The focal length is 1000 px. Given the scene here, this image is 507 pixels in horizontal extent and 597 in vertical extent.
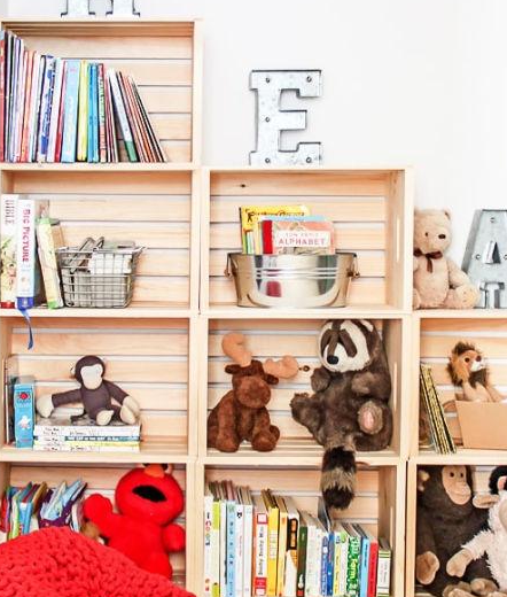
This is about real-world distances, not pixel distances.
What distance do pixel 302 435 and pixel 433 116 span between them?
0.90m

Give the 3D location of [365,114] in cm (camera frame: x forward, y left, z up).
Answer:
(264, -29, 48)

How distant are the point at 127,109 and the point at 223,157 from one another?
307 mm

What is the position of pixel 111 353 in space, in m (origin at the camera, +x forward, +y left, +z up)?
(2.65, 0.37, -0.14)

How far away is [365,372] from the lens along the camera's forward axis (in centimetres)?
248

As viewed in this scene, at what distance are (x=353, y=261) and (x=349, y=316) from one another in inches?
6.5

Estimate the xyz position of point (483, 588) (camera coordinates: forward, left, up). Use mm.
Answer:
(2380, -558, -703)

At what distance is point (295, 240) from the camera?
2447 mm

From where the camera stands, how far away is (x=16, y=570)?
5.05ft

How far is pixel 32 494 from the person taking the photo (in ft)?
8.08

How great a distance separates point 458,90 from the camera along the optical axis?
2.65m

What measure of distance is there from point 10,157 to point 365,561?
1285 millimetres

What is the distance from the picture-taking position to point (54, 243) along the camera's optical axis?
97.5 inches

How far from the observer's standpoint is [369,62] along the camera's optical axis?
2.65 metres

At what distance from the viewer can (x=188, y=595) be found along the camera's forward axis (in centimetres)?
175

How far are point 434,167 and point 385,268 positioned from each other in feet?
0.96

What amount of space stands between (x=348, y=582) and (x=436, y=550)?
0.81 ft

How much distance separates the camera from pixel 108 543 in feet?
8.14
